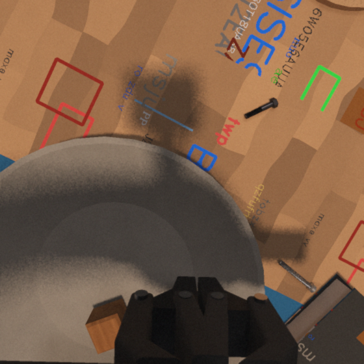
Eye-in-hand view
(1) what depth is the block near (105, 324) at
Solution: 14.3 cm.
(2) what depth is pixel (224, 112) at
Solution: 15.3 cm.
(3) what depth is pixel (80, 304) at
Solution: 15.9 cm.
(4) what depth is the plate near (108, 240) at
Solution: 15.6 cm.
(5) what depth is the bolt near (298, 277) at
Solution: 16.1 cm.
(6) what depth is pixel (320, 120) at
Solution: 15.5 cm.
